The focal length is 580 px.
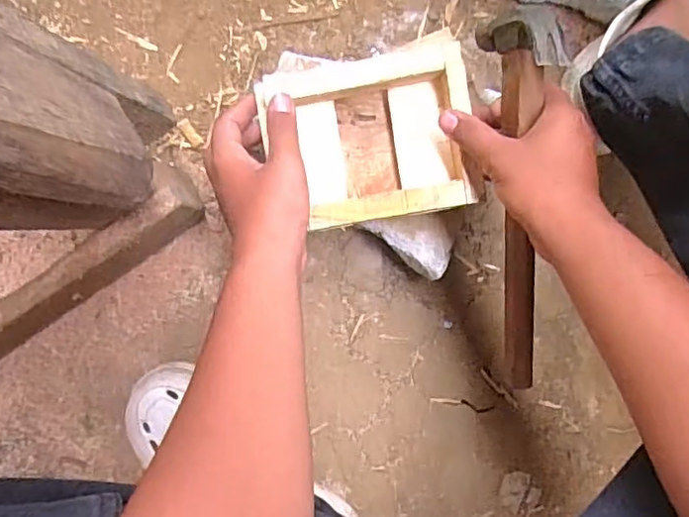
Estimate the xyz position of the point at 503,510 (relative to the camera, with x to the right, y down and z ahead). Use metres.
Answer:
(0.162, 0.257, 0.585)

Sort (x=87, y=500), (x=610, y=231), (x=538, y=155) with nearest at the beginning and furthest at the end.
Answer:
(x=87, y=500) < (x=610, y=231) < (x=538, y=155)

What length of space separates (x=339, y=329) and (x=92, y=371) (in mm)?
253

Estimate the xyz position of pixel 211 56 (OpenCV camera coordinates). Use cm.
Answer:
(-13.6, -20.6, 59.5)

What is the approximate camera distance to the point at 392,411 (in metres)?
0.59

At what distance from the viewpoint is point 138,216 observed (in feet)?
1.55

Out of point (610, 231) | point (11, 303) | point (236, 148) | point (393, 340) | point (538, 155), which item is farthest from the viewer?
point (393, 340)

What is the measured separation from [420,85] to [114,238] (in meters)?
0.28

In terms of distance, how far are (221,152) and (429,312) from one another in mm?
272

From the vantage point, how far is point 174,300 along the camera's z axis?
59.3cm

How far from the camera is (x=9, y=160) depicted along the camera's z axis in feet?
0.87

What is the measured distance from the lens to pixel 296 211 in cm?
39.6

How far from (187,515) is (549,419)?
0.44 metres

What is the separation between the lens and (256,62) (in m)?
0.59

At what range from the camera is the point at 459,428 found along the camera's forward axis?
588 mm

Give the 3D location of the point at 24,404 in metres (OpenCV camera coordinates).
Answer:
(-0.324, 0.148, 0.596)

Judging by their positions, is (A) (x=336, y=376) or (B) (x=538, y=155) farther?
(A) (x=336, y=376)

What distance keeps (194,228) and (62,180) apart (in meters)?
0.28

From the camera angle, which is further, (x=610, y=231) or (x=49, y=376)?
(x=49, y=376)

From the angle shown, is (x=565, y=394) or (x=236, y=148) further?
(x=565, y=394)

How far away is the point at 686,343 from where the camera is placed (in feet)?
0.92

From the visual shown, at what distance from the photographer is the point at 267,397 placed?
0.30 m

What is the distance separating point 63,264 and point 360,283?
0.882 feet
